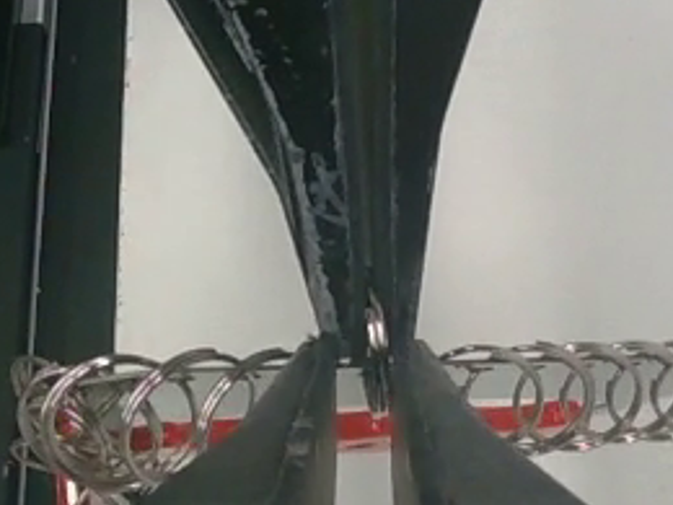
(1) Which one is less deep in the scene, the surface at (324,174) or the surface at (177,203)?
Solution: It's the surface at (324,174).
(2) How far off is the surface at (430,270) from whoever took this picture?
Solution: The camera is 41.6 centimeters from the surface at (430,270).
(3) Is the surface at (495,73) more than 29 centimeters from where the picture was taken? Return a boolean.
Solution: True
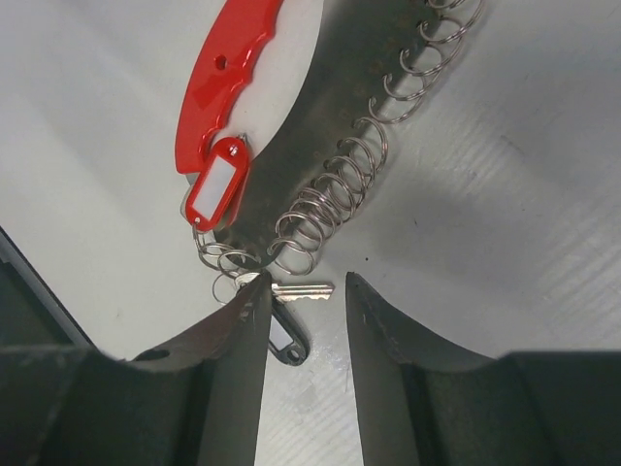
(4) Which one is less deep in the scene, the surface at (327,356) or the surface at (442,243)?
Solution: It's the surface at (442,243).
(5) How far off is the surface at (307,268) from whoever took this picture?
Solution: The camera is 17.9 centimeters from the surface at (307,268).
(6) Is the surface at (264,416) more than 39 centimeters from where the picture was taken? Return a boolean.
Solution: False
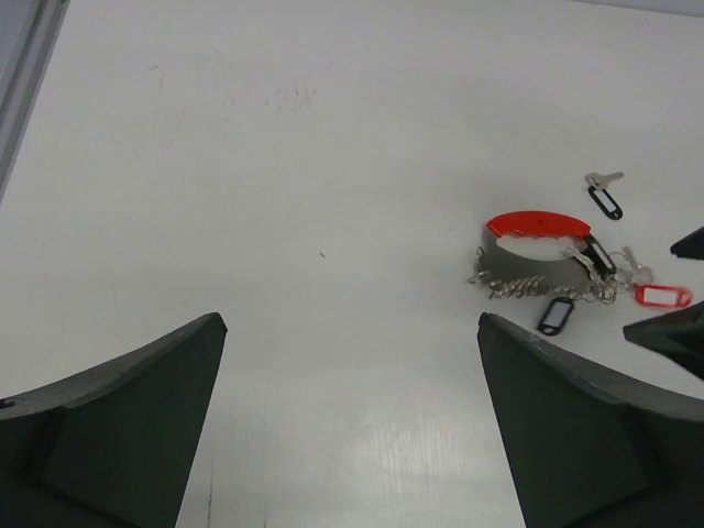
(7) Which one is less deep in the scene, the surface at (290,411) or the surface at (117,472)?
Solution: It's the surface at (117,472).
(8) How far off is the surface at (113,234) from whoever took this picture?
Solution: The camera is 38.6 centimeters from the surface at (113,234).
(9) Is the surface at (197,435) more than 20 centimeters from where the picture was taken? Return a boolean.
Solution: False
